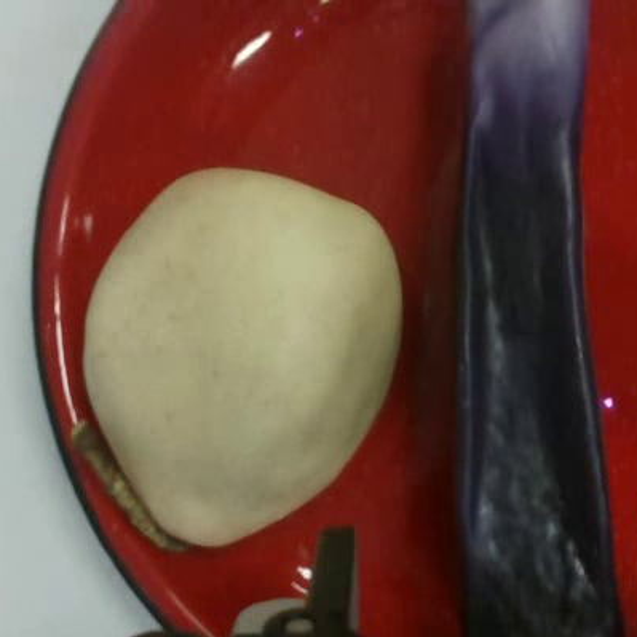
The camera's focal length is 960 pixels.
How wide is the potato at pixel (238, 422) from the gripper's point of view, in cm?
7.2 cm
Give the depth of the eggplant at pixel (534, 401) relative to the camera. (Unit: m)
0.218 m
